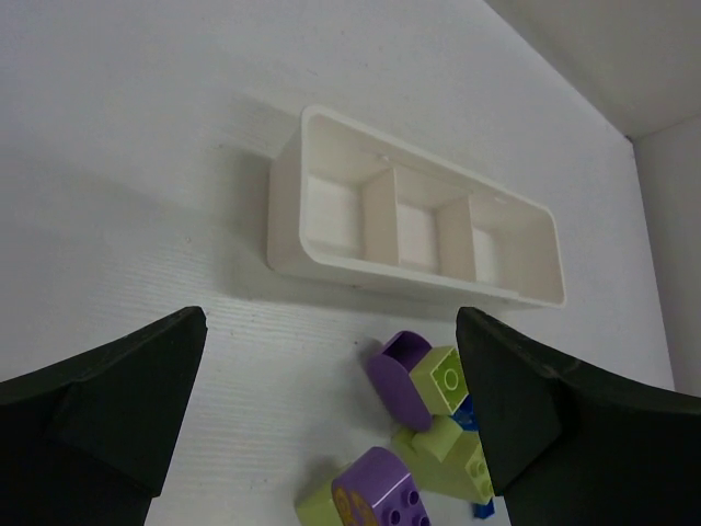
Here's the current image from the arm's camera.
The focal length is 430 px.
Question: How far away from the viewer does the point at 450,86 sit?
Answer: Approximately 18 inches.

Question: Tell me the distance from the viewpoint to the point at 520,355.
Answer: 4 inches.

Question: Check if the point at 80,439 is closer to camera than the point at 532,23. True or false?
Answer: true

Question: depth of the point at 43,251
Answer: That's 8 inches.

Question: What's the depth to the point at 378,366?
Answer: 12 inches or so.

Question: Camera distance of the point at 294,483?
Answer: I'd estimate 10 inches.

